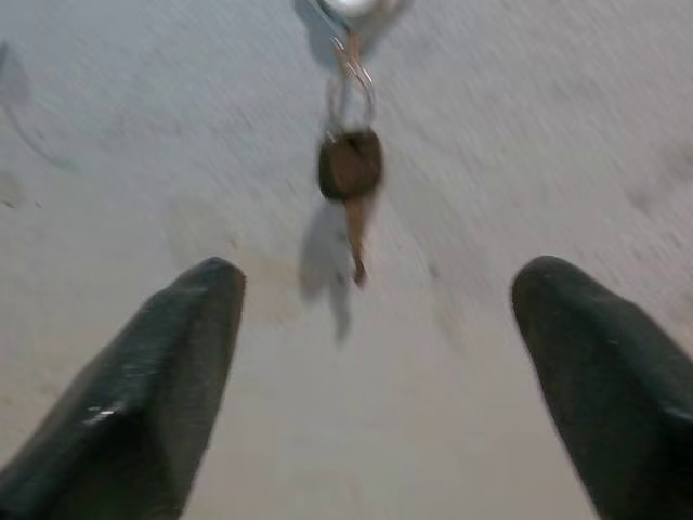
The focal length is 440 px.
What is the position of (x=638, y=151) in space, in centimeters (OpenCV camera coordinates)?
(11.3, -4.2, 16.7)

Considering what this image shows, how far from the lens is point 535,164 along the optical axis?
7.06 inches

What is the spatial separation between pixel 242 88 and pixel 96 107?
0.085 m

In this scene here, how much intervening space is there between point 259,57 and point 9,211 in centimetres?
21.0

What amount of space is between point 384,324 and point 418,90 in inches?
4.78

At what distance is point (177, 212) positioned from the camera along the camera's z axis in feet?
0.799

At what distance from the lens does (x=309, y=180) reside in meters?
0.212

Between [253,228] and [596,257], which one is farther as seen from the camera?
[253,228]

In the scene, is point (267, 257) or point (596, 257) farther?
point (267, 257)

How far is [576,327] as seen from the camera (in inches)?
2.98

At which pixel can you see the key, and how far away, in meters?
(351, 172), 0.190 meters

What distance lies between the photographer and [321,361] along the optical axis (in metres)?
0.265

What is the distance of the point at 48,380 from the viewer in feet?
1.187

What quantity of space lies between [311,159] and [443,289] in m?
0.091

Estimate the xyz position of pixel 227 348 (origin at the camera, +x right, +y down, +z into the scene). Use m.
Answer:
(-0.024, 0.018, 0.089)

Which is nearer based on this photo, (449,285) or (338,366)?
(449,285)

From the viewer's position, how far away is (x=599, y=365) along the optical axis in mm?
69

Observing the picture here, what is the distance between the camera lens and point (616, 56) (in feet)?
0.509
